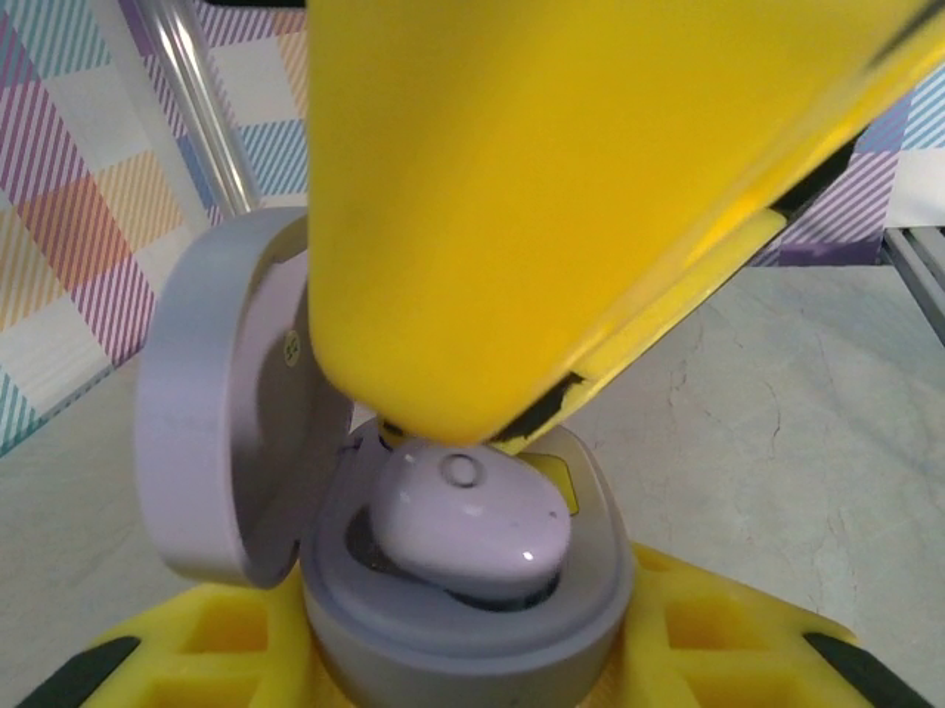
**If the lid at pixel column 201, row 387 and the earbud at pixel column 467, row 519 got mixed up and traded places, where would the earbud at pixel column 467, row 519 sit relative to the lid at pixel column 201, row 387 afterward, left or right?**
left

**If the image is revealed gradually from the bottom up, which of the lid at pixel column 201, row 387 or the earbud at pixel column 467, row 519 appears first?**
the earbud

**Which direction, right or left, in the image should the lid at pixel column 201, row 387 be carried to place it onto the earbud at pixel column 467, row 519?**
right

